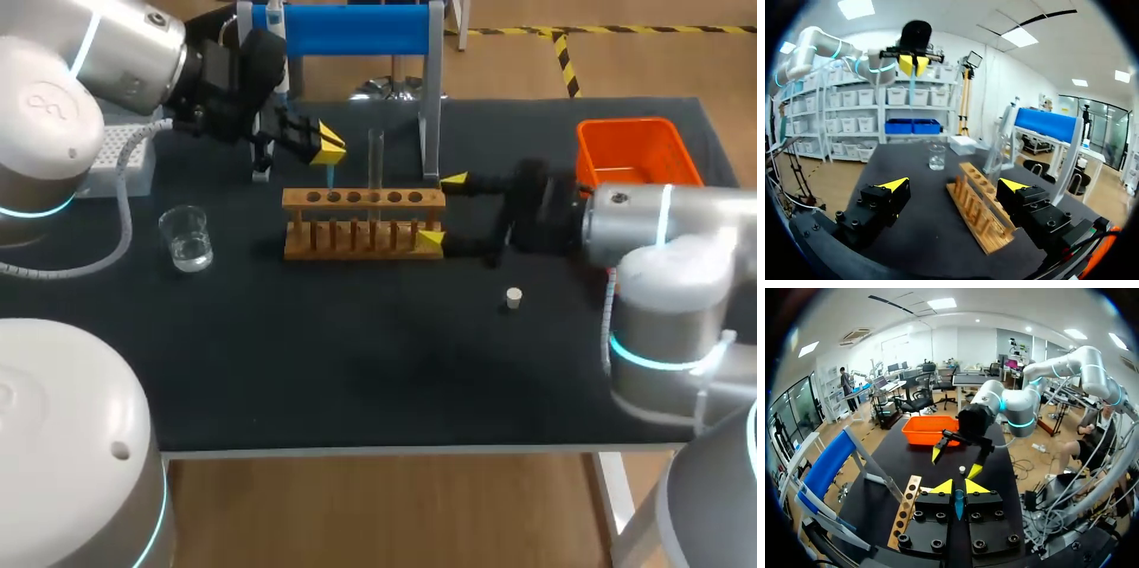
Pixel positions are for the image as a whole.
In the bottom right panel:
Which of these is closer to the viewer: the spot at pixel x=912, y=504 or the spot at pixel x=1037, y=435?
Should be the spot at pixel x=912, y=504.
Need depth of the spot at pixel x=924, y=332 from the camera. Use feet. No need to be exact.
Around 12 ft.
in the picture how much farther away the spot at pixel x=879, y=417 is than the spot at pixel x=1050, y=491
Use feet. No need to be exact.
It's 4 ft deeper.
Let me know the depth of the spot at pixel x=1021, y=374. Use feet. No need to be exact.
Maybe 13 ft.
